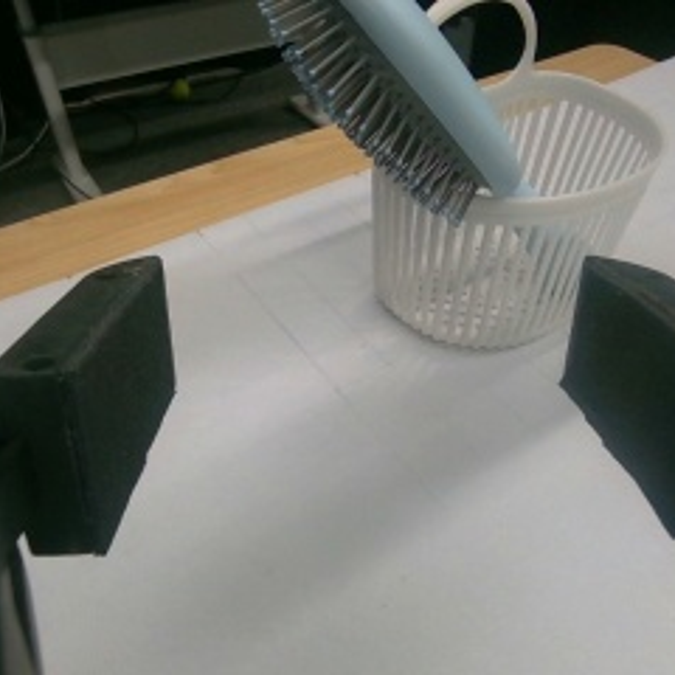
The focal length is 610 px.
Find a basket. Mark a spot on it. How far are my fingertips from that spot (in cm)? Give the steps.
Where the fingertips would meet: at (367, 311), depth ~ 10.8 cm
Basket: at (479, 274), depth ~ 26.9 cm
Forward = object depth - fingertip depth = 26.9 - 10.8 = 16.1 cm
Right of the fingertips ~ 5.6 cm
Down from the fingertips ~ -2.3 cm
Straight-line distance = sqrt(forward**2 + right**2 + down**2) = sqrt(16.1**2 + 5.6**2 + (-2.3)**2) = 17.2 cm
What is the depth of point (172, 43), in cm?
156.8
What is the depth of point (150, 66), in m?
1.569
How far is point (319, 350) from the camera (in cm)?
30.8
